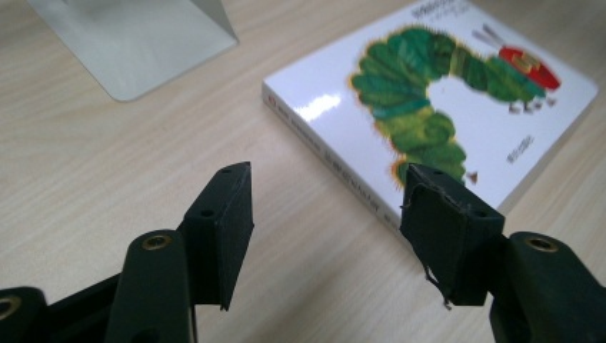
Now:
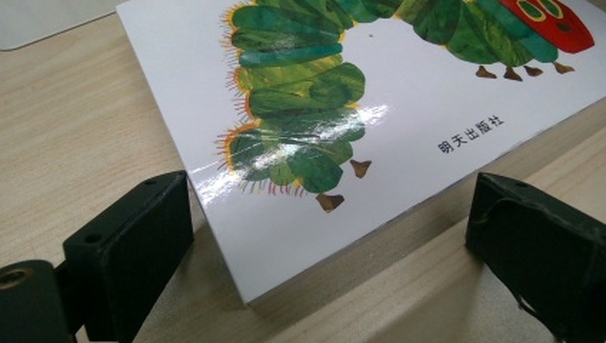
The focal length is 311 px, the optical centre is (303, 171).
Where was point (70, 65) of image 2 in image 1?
[185, 108]
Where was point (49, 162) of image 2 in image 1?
[203, 180]
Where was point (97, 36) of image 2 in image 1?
[196, 84]
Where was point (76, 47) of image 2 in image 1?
[183, 94]
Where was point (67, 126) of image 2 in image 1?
[205, 153]
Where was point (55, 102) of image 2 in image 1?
[186, 137]
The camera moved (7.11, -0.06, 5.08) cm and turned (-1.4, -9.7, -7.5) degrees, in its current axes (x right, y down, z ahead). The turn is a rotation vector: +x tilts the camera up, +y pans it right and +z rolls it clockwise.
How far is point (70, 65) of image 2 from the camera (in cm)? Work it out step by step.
Match in image 1: (185, 108)
Lens distortion: small
Corrected for the turn = (185, 108) rotated by (1.4, 9.7, 7.5) degrees = (251, 92)
Disparity in x = 251 - 70 = 181 px
Pixels from centre = 251 - 303 = -52 px
Depth = (focal length * move right - pixels from centre * move ahead) / disparity = (311 * 7.11 - (-52) * 5.08) / 181 = (2211.21 - (-264.16)) / 181 = 2475.37 / 181 = 13.7 cm
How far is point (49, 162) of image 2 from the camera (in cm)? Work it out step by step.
Match in image 1: (203, 180)
Lens distortion: small
Corrected for the turn = (203, 180) rotated by (1.4, 9.7, 7.5) degrees = (259, 163)
Disparity in x = 259 - 49 = 210 px
Pixels from centre = 259 - 303 = -44 px
Depth = (focal length * move right - pixels from centre * move ahead) / disparity = (311 * 7.11 - (-44) * 5.08) / 210 = (2211.21 - (-223.52)) / 210 = 2434.73 / 210 = 11.6 cm
